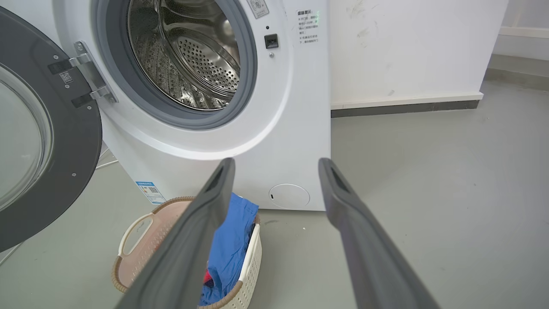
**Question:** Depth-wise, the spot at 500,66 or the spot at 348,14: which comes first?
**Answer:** spot at 348,14

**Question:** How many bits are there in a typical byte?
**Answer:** Eight bits

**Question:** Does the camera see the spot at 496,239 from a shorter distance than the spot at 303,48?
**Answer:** no

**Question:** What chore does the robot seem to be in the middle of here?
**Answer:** Doing the laundry

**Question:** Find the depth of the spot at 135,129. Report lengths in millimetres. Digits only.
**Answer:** 552

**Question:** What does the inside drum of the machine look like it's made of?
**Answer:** Shiny metal

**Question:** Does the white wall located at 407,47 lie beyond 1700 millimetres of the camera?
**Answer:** no

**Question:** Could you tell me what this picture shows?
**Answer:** A two-fingered gripper is in front of an open white front-loading washing machine, with a basket holding blue fabric on the grey floor below.

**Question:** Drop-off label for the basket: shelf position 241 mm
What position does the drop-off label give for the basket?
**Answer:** The label gives a shelf position of 241 mm.

